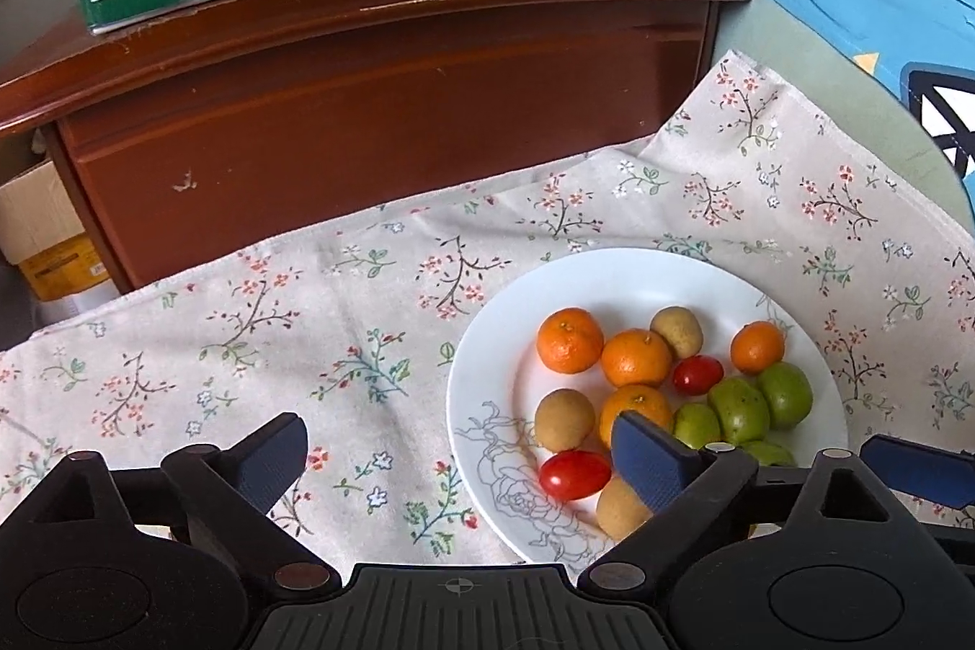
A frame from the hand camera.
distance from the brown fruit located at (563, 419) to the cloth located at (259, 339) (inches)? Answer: 6.7 inches
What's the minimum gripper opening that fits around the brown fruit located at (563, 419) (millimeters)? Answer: 28 millimeters
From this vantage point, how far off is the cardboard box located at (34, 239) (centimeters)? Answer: 35.2 centimeters
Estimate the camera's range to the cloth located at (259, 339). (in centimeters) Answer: 28.4 centimeters
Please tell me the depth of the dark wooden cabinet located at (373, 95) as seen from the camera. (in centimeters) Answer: 28.7 centimeters
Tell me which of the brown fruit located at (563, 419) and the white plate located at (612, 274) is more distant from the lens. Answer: The white plate
